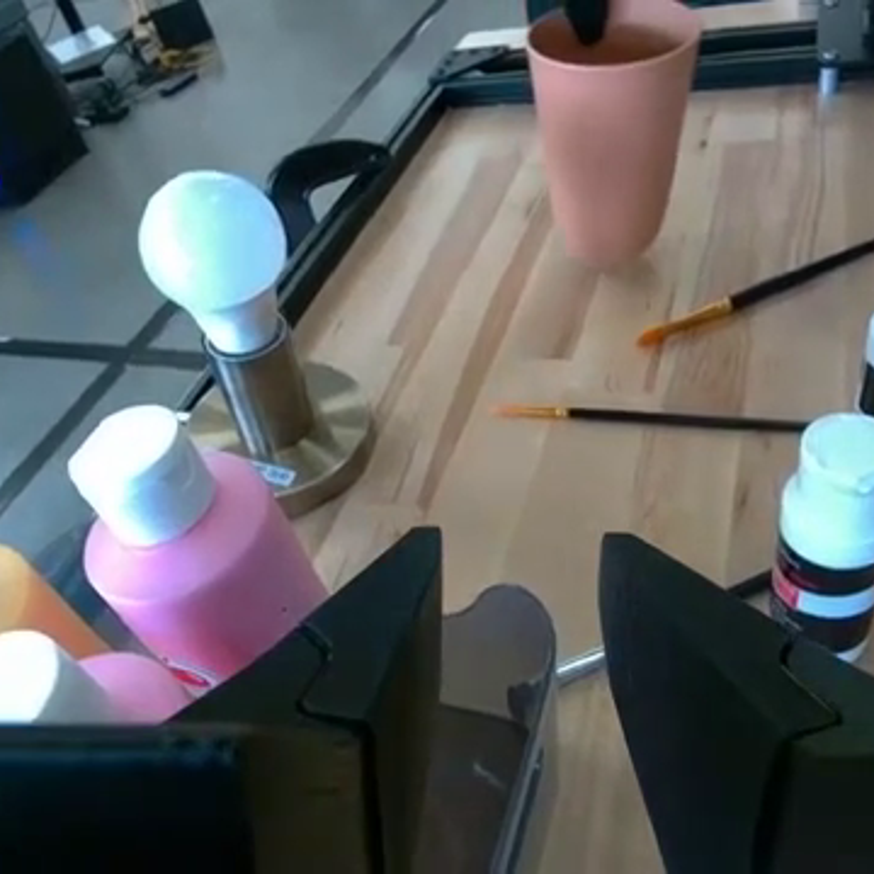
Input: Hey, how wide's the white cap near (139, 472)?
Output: About 28 mm, judging by the image.
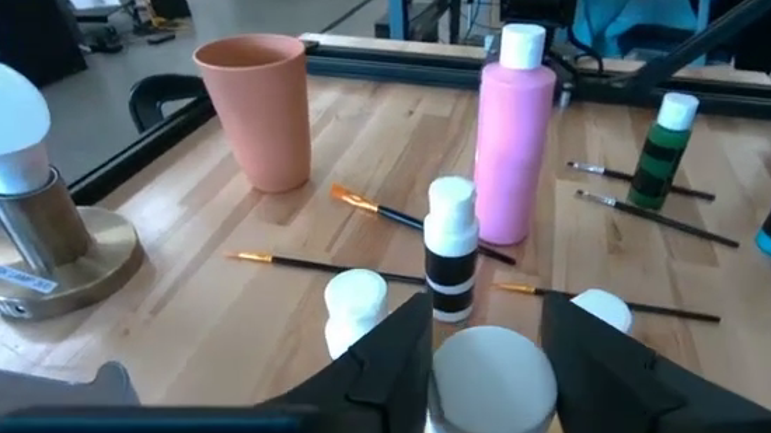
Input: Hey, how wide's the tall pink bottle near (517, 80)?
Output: About 48 mm, judging by the image.
